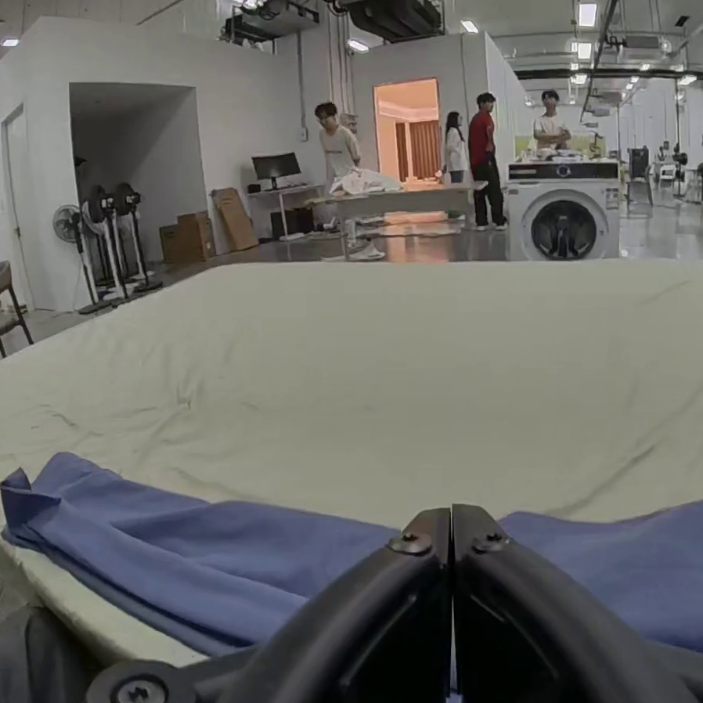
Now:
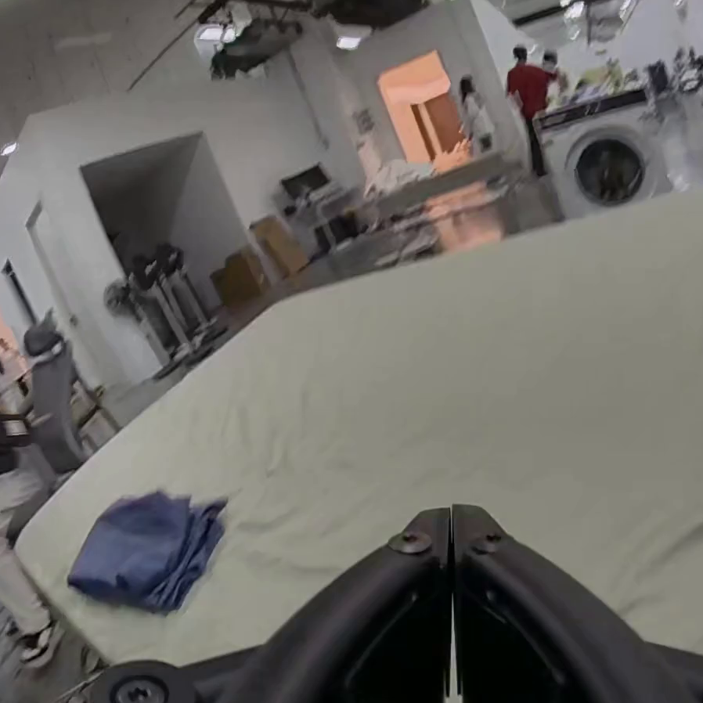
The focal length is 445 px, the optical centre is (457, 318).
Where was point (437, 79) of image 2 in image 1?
[428, 105]
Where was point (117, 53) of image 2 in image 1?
out of view
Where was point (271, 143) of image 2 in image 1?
[255, 119]
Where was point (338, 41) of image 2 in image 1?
[348, 42]
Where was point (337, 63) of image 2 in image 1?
[341, 62]
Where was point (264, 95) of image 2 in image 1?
[263, 72]
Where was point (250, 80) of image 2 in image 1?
[255, 52]
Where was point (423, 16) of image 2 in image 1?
[435, 42]
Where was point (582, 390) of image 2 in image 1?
[479, 391]
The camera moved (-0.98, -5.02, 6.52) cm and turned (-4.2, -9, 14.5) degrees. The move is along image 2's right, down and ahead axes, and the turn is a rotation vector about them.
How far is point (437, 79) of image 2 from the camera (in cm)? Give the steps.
In image 1: (428, 105)
Lens distortion: too large to triangulate
Estimated depth ≈ 697.9 cm
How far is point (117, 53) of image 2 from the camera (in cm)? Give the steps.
In image 1: out of view, so can't triangulate
Estimated depth ≈ 571.7 cm
